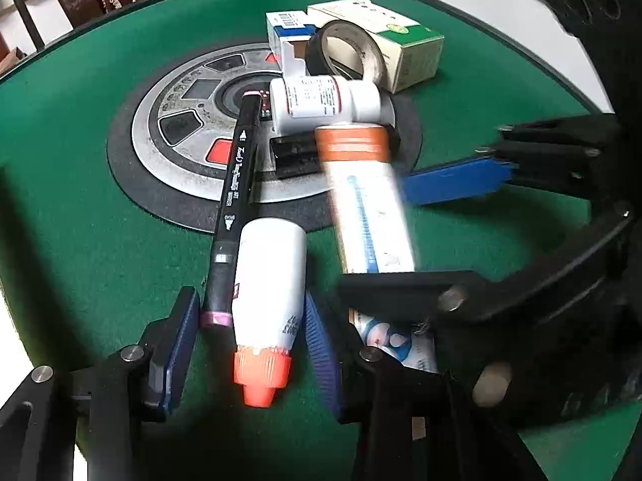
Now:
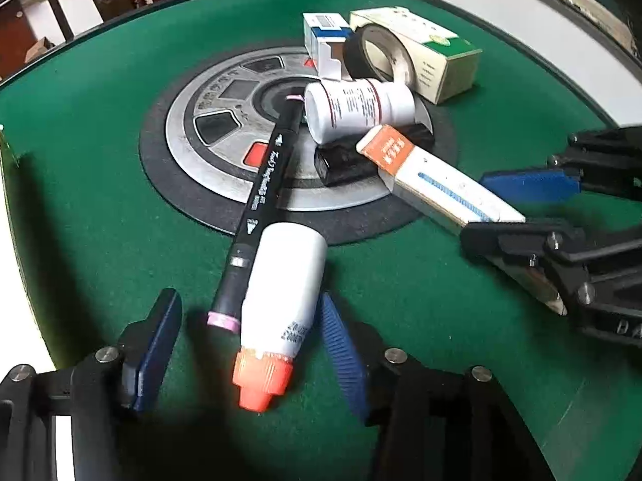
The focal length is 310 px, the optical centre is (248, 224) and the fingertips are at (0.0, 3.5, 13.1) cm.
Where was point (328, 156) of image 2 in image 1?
[277, 149]
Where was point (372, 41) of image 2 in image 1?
[340, 37]
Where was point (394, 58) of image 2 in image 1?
[363, 53]
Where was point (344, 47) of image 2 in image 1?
[307, 45]
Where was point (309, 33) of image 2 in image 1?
[272, 32]
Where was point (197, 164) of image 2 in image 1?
[162, 165]
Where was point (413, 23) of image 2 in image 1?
[372, 13]
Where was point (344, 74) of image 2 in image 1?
[307, 72]
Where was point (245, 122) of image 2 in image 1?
[207, 120]
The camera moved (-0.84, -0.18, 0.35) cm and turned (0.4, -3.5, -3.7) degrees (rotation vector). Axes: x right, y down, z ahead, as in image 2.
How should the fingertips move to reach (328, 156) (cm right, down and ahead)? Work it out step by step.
In image 1: (277, 149)
Lens distortion: too large to triangulate
Depth by eye ≈ 15.2 cm
Right of the camera ≈ 4.1 cm
Down from the camera ≈ -3.5 cm
Offset = (right, down, depth) - fingertips = (4.1, -3.5, 15.2) - (0.0, 3.5, 13.1) = (4.1, -7.0, 2.1) cm
Would closing now pinch that exact spot? no
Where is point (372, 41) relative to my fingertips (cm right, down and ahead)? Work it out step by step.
In image 1: (340, 37)
Lens distortion: too large to triangulate
Depth by eye ≈ 18.6 cm
Right of the camera ≈ 9.2 cm
Down from the camera ≈ -13.5 cm
Offset = (right, down, depth) - fingertips = (9.2, -13.5, 18.6) - (0.0, 3.5, 13.1) = (9.2, -17.0, 5.5) cm
Would closing now pinch that exact spot? no
